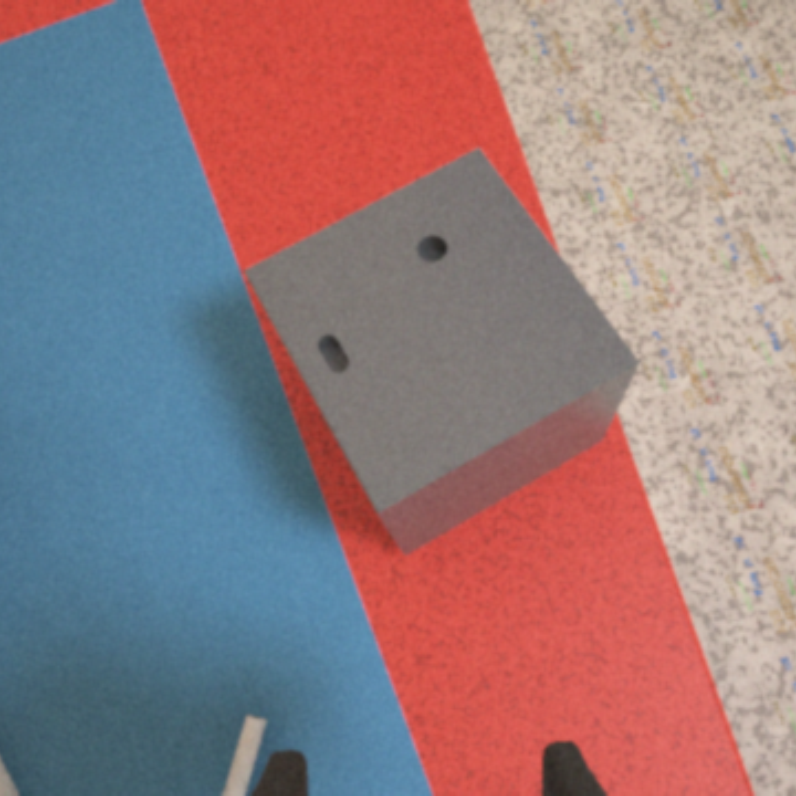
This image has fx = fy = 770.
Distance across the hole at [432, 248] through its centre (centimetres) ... 0.8
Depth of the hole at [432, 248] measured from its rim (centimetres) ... 0.7
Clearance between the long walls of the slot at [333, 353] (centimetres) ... 0.5
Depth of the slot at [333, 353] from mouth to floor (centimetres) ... 0.7
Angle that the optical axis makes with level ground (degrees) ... 69
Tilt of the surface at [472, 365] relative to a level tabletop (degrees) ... 0
